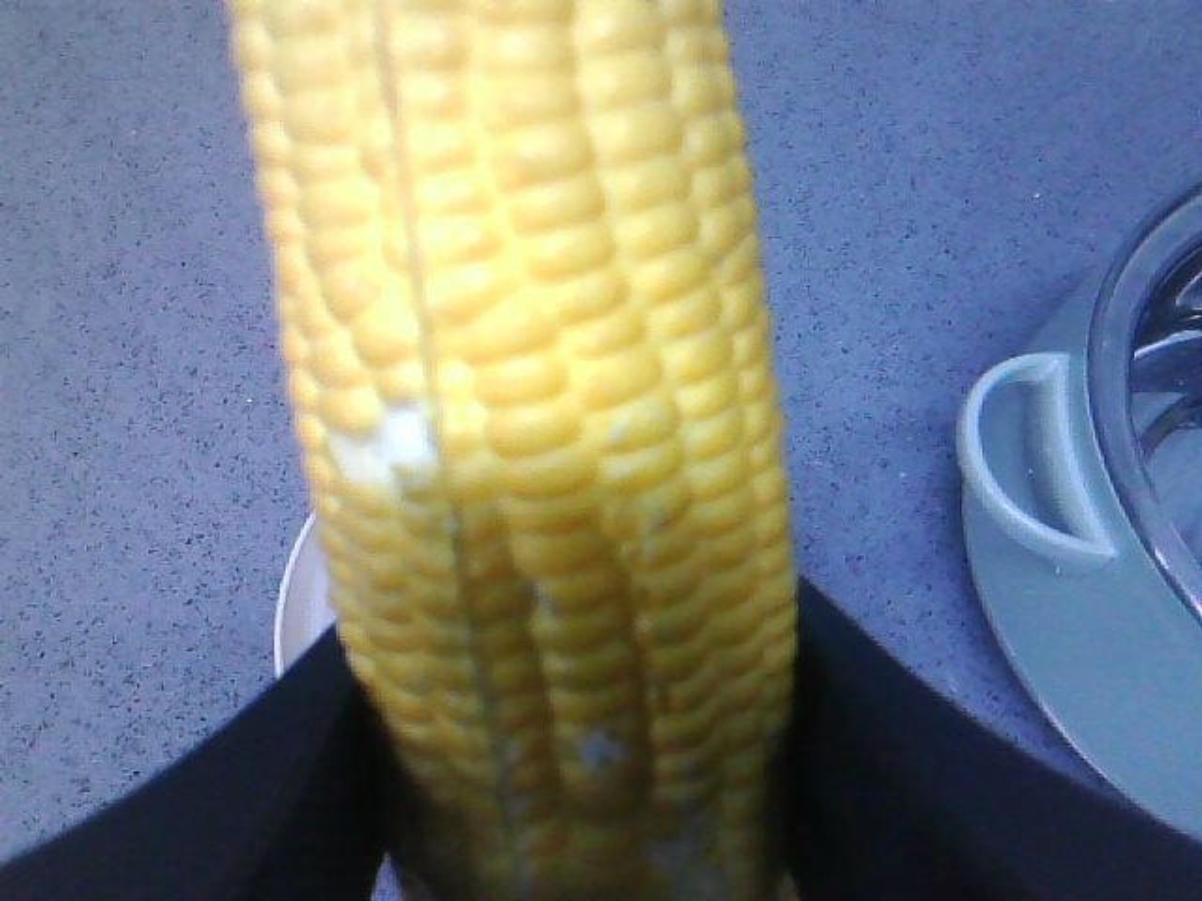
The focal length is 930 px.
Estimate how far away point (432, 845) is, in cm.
9.6
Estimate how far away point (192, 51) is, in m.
0.54
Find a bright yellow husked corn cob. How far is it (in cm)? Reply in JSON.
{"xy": [508, 183], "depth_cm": 7.2}
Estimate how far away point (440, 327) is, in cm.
7.4
